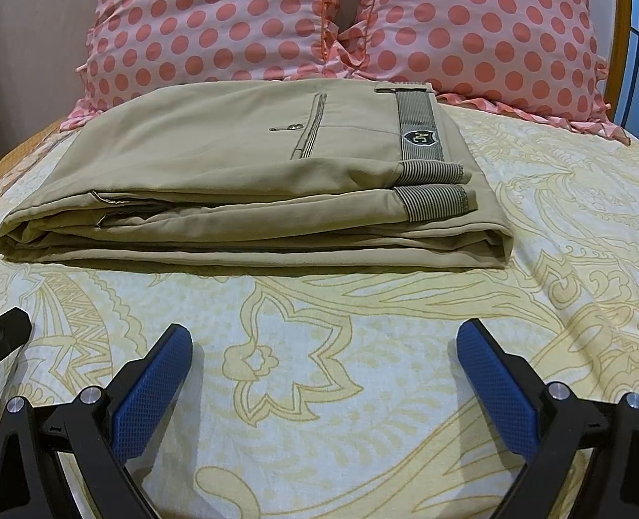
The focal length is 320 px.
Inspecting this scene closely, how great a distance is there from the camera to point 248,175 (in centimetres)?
13.9

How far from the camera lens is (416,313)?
0.123 meters

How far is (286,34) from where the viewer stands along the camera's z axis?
1.122 feet

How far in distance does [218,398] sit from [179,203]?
90mm

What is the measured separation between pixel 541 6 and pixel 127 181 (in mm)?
511

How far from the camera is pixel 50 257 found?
14.8cm

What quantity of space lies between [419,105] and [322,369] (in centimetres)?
22.2

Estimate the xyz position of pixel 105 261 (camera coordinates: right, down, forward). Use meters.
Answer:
(-0.121, 0.003, 0.150)

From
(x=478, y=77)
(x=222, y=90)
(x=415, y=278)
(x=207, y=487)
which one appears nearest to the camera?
(x=207, y=487)

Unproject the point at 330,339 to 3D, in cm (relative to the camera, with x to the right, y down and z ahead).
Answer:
(0.4, 3.0, 11.7)

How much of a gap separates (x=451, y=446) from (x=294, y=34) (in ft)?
1.474

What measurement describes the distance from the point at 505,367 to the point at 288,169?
119 mm

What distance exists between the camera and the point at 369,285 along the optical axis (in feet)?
0.443

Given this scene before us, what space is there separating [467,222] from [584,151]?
280 millimetres

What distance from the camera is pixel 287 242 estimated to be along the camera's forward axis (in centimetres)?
14.3

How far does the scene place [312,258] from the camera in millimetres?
141

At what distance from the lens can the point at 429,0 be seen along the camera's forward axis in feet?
0.935

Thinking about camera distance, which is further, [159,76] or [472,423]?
[159,76]

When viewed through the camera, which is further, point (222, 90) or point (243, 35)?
point (243, 35)

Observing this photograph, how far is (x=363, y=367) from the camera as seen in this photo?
0.107 meters

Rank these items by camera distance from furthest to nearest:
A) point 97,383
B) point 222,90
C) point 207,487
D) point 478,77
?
point 478,77
point 222,90
point 97,383
point 207,487

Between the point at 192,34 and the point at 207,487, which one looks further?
the point at 192,34

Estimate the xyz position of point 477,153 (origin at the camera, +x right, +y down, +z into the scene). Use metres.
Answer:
(0.131, -0.086, 0.230)
